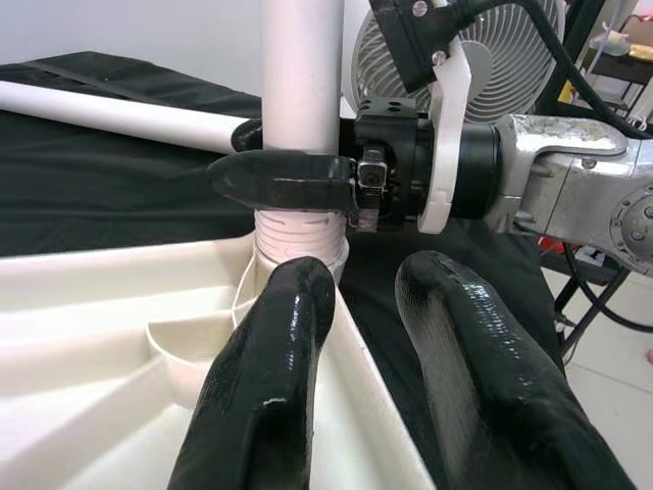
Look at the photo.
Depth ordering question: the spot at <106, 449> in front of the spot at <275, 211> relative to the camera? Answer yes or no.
Yes.
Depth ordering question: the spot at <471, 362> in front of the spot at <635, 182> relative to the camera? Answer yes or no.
Yes.
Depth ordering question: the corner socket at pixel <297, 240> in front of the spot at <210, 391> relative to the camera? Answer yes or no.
No.
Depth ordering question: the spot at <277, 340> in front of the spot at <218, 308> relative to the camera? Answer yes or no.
Yes.
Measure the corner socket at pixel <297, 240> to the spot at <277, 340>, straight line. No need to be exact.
0.13 m.
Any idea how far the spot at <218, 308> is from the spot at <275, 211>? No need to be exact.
0.06 m.
